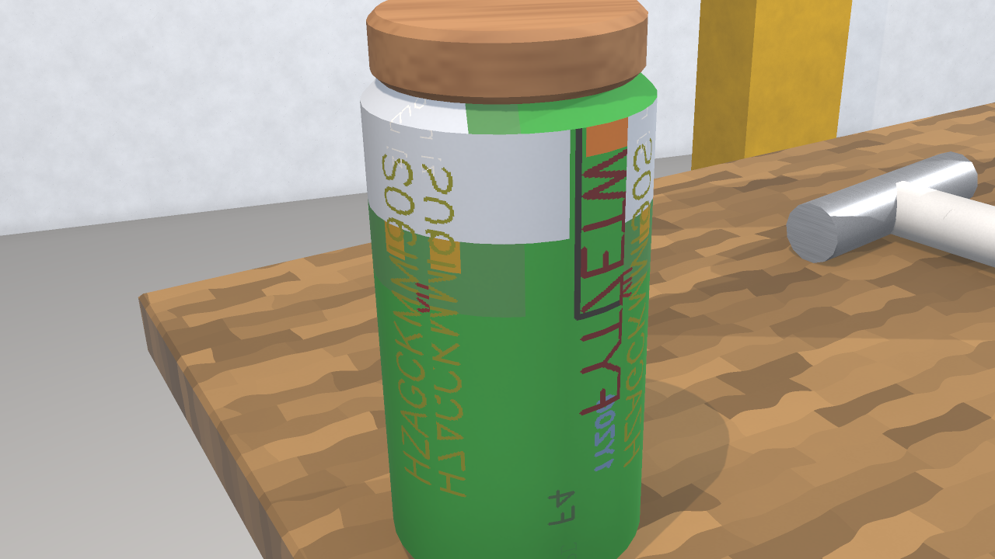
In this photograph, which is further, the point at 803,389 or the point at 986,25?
the point at 986,25

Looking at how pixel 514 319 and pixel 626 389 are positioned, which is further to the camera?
pixel 626 389

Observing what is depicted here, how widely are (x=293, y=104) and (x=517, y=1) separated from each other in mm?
2527

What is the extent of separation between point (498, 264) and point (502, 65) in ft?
0.140

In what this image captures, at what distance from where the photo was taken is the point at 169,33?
2.526m

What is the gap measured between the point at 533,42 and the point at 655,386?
18.4cm

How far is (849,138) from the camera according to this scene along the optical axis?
61.9cm

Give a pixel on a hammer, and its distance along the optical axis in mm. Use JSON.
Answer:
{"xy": [900, 213], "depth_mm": 463}

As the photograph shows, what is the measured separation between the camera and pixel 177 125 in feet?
8.588

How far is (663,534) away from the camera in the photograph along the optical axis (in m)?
0.289

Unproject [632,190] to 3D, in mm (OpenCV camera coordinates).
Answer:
(30, -20, 231)

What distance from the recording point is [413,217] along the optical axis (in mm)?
227

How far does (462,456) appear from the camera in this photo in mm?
247

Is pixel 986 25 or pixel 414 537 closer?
pixel 414 537

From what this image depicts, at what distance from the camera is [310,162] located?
108.37 inches

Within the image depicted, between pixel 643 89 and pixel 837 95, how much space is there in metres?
2.065

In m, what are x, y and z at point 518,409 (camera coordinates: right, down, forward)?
(0.005, 0.030, 0.239)

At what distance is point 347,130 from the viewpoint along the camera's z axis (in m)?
2.746
